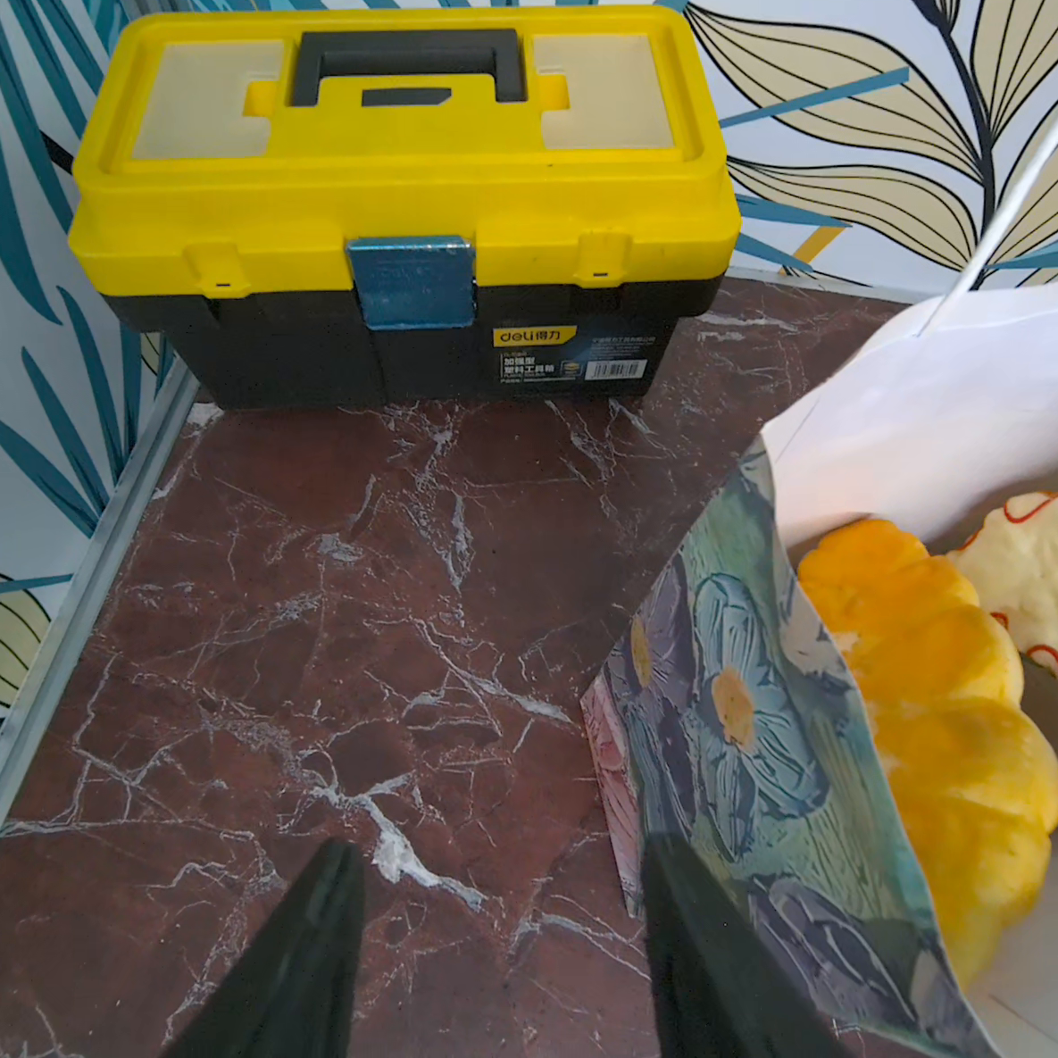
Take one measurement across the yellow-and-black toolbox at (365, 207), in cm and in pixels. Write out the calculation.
True size ≈ 34.9 cm
Edge pixels: (76, 213), (735, 200)
Apparent size = √((735 - 76)² + (213 - 200)²) = 659 px
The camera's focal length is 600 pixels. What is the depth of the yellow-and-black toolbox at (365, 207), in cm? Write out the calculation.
Distance from the camera = focal length × true size / apparent size = 600 × 34.9 / 659 = 31.8 cm
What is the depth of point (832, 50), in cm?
39.8
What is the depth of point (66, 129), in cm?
39.1
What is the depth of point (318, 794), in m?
0.352
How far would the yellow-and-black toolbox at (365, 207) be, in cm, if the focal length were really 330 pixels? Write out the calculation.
Distance from the camera = focal length × true size / apparent size = 330 × 34.9 / 659 = 17.5 cm
